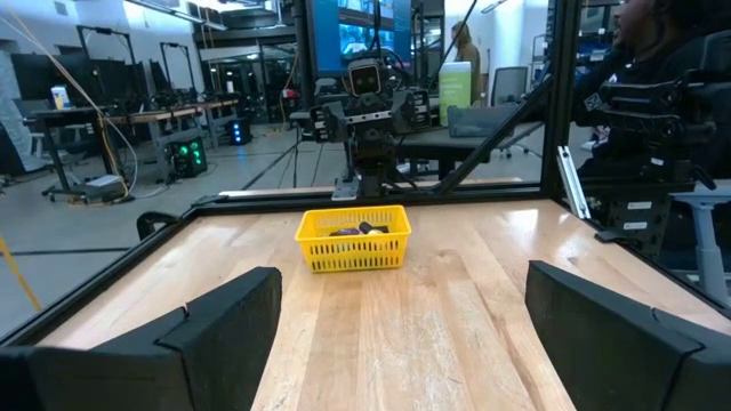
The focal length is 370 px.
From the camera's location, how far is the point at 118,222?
124.09 inches

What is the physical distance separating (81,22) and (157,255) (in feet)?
16.609

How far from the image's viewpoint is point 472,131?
1079mm

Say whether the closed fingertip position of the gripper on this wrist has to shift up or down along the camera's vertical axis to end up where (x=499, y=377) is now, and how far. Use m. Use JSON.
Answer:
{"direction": "down", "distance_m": 0.125}

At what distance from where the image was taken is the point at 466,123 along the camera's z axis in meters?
1.088

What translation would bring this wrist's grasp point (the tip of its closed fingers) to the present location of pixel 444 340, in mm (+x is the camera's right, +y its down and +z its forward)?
(65, 110, 254)

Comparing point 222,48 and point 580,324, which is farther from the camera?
point 222,48

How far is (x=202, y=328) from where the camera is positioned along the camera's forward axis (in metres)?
0.066

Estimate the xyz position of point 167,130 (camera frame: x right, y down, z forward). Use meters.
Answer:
(-2.500, -0.976, 4.564)

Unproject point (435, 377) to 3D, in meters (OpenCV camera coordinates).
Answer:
(0.058, 0.146, 0.320)

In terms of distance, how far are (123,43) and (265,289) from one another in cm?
566.7

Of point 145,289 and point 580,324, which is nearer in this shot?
point 580,324

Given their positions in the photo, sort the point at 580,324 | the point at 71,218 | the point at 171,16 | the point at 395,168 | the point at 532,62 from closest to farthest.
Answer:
the point at 580,324 → the point at 395,168 → the point at 71,218 → the point at 532,62 → the point at 171,16

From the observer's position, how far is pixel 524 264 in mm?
495

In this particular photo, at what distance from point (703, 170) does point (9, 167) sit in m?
5.934

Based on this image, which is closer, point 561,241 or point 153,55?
point 561,241

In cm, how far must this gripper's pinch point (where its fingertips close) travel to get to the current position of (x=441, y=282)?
37.1

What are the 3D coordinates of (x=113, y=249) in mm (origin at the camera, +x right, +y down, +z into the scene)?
(-1823, 288, 2620)

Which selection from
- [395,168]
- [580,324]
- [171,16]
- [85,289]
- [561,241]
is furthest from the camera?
[171,16]

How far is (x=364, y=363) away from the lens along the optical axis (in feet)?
1.118

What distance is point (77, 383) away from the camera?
4.1 centimetres

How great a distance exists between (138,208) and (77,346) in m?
3.568

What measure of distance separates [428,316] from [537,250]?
0.743 feet

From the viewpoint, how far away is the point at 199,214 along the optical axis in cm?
74.8

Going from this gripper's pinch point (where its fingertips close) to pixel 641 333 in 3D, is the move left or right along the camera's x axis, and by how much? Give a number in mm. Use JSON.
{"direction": "right", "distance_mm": 39}

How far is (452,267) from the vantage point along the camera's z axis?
49.7 cm

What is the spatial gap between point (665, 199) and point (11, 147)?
229.78 inches
